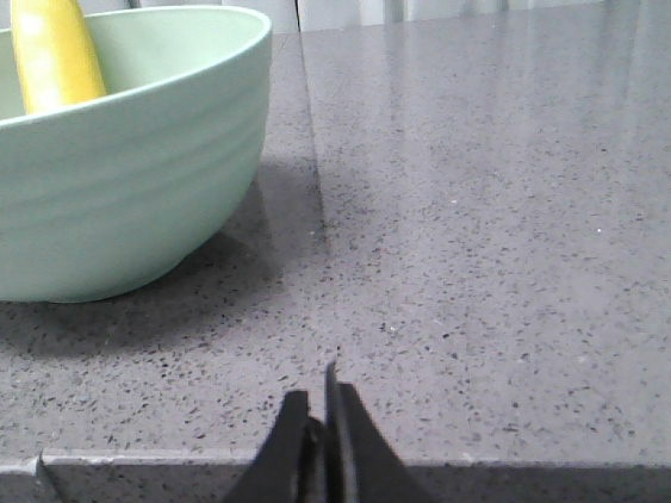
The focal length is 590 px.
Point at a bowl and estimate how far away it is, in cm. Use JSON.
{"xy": [89, 179], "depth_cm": 18.4}
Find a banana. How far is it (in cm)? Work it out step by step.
Position in the image: (54, 54)
Edges: (16, 58), (93, 43)
Span in pixels = sqrt((93 - 16)^2 + (58 - 43)^2) = 78 px
Physical span: about 3.8 cm
Distance = focal length * physical span / span in pixels = 590 * 3.8 / 78 = 28.7 cm
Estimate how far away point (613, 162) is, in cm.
32.3
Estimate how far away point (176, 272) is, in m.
0.277
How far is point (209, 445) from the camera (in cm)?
18.8
